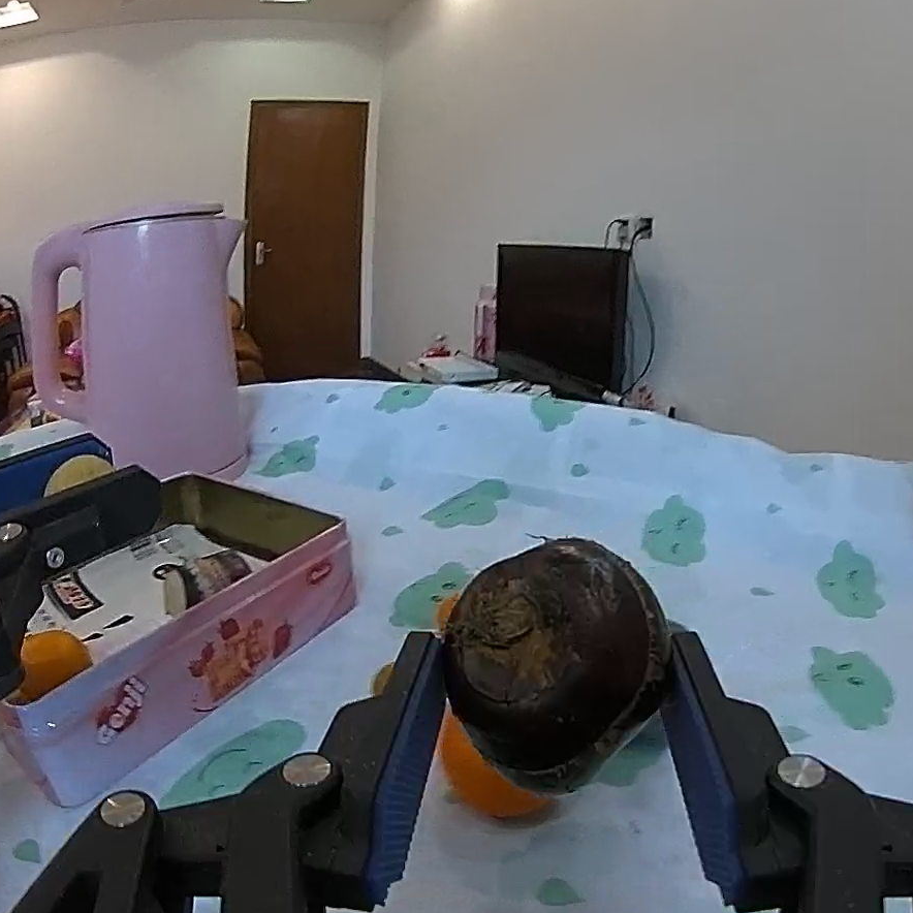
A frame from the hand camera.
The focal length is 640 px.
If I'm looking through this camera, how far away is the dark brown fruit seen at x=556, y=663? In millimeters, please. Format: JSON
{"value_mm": 101}
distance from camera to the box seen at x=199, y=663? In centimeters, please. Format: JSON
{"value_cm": 22.6}
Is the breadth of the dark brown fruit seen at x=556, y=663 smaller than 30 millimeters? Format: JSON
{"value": false}
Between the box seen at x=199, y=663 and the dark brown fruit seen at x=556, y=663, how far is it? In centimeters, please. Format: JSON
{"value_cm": 19.7}
